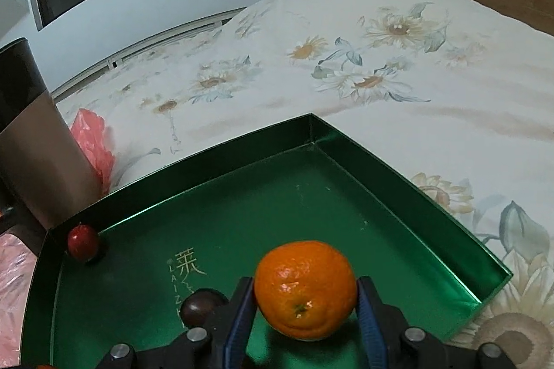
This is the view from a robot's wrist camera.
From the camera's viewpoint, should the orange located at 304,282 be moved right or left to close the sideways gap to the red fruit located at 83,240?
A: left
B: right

A

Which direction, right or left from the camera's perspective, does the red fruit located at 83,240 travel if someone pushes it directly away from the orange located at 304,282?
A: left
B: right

A

